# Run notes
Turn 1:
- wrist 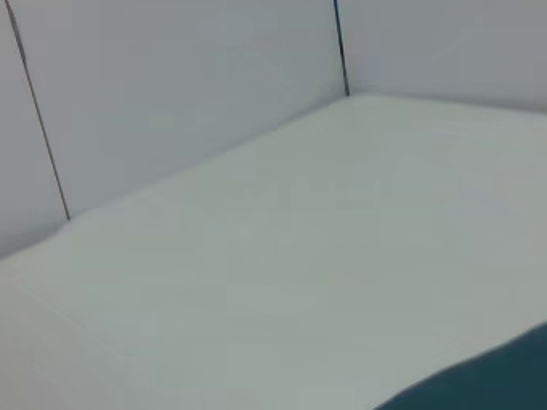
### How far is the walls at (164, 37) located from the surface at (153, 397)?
About 45 centimetres, straight-line.

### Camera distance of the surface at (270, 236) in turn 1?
Its depth is about 80 centimetres.

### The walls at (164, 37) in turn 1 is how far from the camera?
Depth: 95 centimetres.

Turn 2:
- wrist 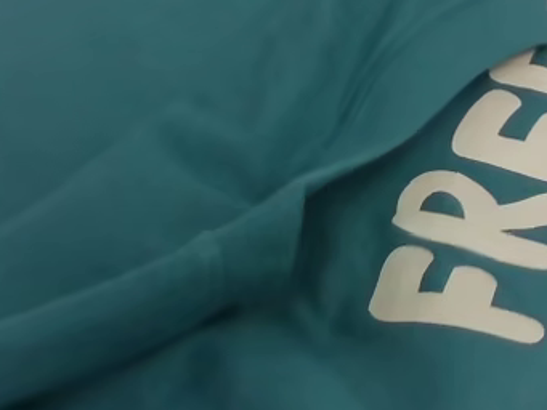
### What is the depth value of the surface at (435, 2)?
Somewhere near 36 centimetres.

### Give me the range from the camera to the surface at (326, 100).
It's roughly 33 centimetres from the lens.

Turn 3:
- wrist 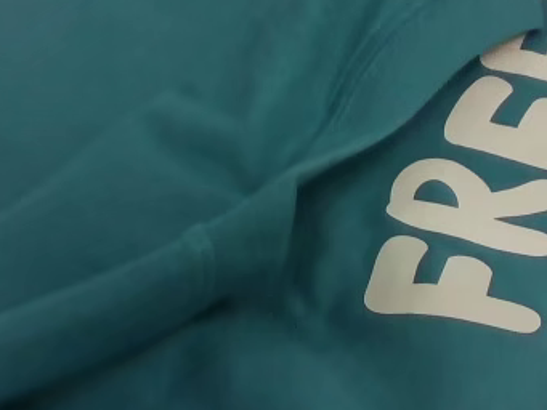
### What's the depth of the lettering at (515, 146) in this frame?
The lettering at (515, 146) sits about 30 centimetres away.

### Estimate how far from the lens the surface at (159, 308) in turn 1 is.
Close to 71 centimetres.

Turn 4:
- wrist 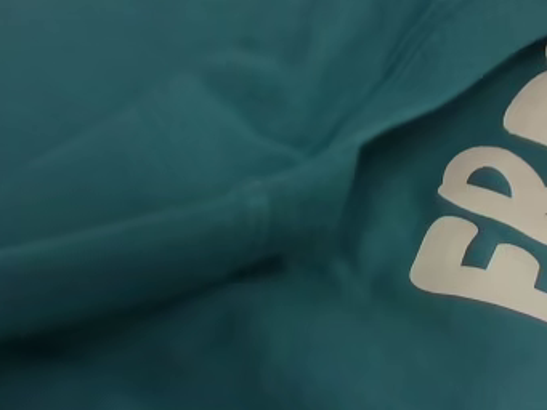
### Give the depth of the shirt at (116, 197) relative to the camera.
The depth is 27 centimetres.

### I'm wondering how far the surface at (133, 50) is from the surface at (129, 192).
~7 centimetres

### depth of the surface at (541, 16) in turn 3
I'd say 34 centimetres.

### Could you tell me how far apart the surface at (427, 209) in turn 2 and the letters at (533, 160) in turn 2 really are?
approx 4 centimetres

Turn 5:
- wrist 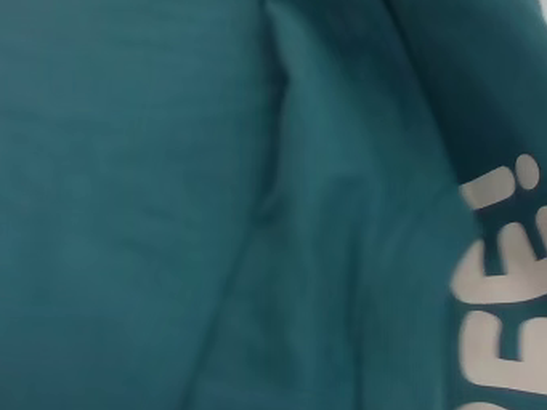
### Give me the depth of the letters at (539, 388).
34 centimetres.

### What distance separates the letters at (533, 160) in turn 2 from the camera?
It's about 31 centimetres away.

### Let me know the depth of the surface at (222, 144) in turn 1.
Depth: 102 centimetres.

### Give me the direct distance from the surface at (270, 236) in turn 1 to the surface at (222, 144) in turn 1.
Best guess: 25 centimetres.

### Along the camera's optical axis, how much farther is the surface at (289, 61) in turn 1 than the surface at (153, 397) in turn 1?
Close to 47 centimetres.

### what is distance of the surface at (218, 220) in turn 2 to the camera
29 centimetres or so.

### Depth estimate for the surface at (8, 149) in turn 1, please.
Depth: 86 centimetres.

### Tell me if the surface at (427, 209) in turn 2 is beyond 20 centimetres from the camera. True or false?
True.

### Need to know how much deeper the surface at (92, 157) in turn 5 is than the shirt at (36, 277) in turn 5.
That's about 6 centimetres.

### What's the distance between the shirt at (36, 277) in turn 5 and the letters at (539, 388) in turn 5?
Around 19 centimetres, point to point.

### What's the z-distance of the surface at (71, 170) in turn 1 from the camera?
Close to 90 centimetres.

